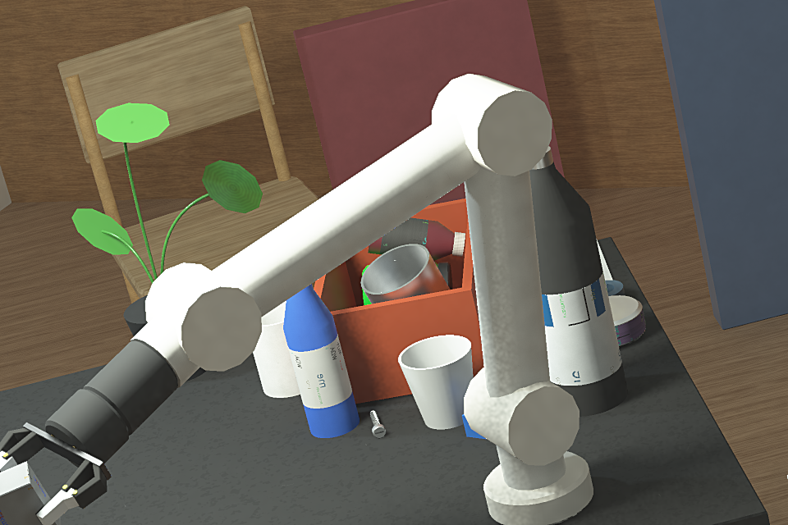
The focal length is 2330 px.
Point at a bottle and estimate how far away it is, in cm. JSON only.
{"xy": [319, 365], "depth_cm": 271.5}
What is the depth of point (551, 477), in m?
2.45
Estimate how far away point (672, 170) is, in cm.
573.3
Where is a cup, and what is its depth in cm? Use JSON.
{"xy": [439, 378], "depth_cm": 266.7}
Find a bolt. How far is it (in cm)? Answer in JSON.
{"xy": [377, 426], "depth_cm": 271.5}
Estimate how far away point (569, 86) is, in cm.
576.1
